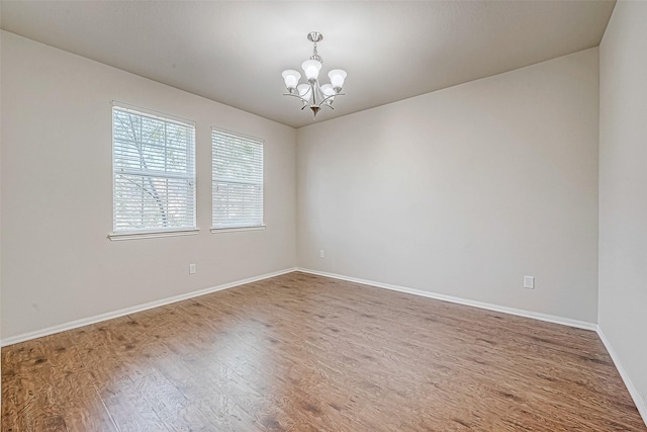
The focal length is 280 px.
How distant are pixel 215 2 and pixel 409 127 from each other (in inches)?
105

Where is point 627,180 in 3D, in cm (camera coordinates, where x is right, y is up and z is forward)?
(202, 24, 189)

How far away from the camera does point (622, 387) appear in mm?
1813

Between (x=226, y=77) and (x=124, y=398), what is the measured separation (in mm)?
3056

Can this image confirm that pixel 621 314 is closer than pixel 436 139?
Yes

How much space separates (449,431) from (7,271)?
3.51 meters

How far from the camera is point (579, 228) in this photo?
2736 mm

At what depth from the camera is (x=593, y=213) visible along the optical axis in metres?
2.67

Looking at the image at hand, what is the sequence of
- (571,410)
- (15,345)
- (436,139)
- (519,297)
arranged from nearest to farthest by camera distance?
(571,410) < (15,345) < (519,297) < (436,139)

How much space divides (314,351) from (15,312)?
2.60m

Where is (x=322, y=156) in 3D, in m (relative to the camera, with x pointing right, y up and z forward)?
(-0.01, 1.02, 4.88)

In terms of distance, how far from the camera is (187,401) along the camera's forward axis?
1.72m

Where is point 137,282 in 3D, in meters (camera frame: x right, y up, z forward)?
(-2.09, -0.75, 3.20)

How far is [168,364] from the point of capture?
210cm

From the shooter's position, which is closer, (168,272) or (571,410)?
(571,410)

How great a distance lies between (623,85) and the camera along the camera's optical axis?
6.56 ft

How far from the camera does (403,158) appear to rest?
3932 mm

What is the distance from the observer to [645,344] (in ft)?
5.15

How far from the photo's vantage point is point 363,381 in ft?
6.25

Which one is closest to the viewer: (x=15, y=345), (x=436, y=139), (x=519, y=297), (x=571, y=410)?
(x=571, y=410)

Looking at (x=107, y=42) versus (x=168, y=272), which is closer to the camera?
(x=107, y=42)

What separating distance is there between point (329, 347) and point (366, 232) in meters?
2.24

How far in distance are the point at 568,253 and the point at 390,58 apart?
2.60 meters
